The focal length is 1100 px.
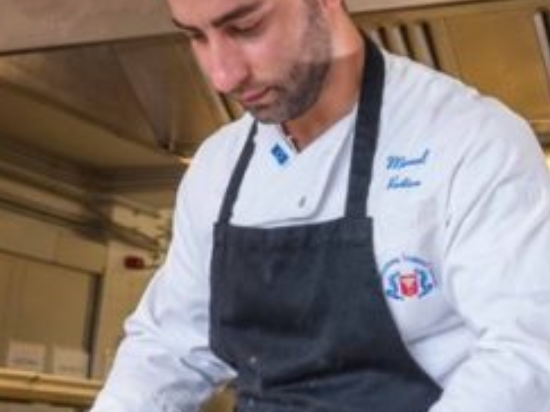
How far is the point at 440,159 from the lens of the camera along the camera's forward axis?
131 centimetres

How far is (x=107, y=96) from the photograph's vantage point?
3350 mm

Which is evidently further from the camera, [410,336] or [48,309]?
[48,309]

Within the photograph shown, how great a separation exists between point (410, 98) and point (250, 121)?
0.27 meters

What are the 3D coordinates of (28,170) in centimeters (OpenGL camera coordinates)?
(-151, 21, -738)

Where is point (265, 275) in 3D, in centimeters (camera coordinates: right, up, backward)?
(-1, -9, -140)

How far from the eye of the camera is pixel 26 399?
247 inches

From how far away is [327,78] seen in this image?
4.61 feet

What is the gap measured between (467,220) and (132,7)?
1.82m

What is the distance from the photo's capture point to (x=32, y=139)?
7.14 meters

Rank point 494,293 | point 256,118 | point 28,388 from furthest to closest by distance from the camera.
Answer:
point 28,388 > point 256,118 > point 494,293

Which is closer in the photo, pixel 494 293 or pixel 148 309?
pixel 494 293

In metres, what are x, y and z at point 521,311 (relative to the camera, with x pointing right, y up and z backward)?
(0.27, -0.11, -1.17)

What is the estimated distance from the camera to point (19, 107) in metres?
6.40

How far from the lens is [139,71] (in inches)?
130

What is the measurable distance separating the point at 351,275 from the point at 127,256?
6.92 m

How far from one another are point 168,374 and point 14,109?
5121mm

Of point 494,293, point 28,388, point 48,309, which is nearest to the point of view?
point 494,293

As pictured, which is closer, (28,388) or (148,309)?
(148,309)

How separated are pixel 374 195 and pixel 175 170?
229 inches

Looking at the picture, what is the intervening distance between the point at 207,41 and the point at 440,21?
151 cm

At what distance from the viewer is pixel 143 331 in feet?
5.30

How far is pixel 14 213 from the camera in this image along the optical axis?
752 centimetres
